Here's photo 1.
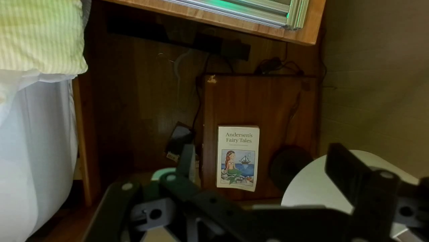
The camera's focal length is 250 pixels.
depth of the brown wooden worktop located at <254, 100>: 0.770 m
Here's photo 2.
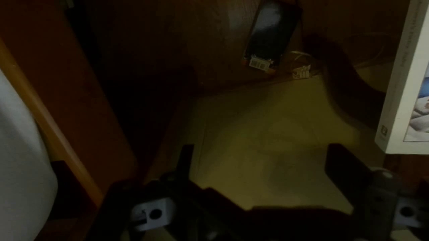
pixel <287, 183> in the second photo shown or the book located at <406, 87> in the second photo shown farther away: pixel <287, 183> in the second photo shown
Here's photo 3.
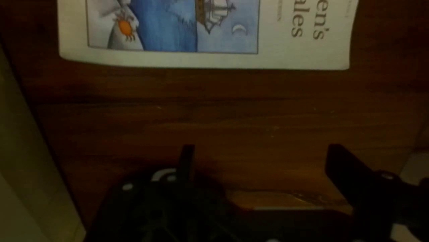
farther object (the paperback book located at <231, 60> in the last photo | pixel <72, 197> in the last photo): pixel <72, 197> in the last photo
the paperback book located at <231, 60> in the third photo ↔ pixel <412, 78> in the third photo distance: 0.190 m
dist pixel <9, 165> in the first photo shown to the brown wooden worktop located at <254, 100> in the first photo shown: 0.619 m
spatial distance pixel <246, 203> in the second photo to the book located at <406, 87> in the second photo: 0.284 m
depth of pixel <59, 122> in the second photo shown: 0.251 m
